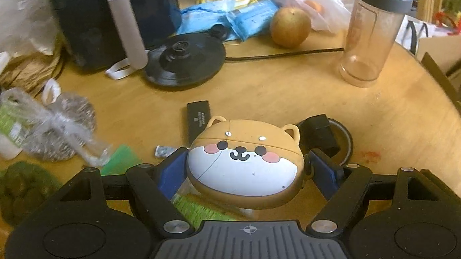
[INFO] the shiba-face case width across: 63 millimetres
[INFO] further back: the wooden table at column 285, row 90 or the shiba-face case: the wooden table
[INFO] the shiba-face case at column 245, row 163 / the wooden table distance: 271 millimetres
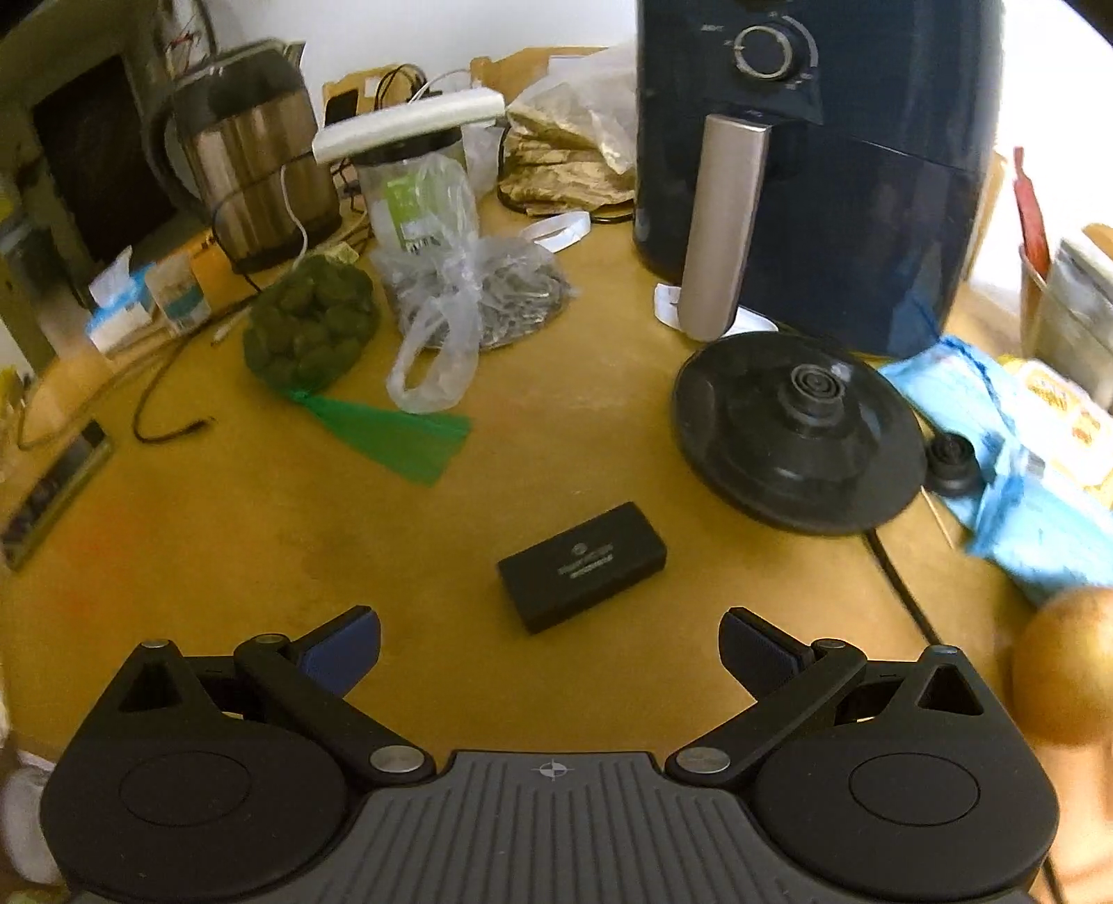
[INFO] the small black box width across: 34 millimetres
[INFO] further back: the black air fryer or the plastic bag: the plastic bag
[INFO] the black air fryer at column 821, row 160 / the plastic bag at column 460, row 307 distance: 239 millimetres
